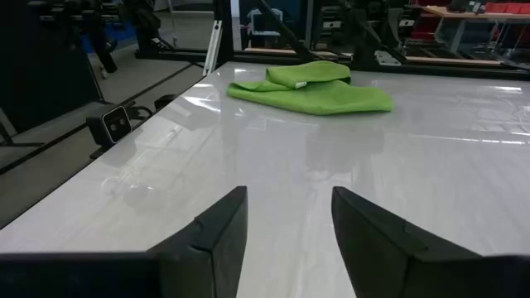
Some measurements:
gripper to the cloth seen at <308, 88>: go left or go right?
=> right
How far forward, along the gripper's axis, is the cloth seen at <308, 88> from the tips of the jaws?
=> ~16.8in
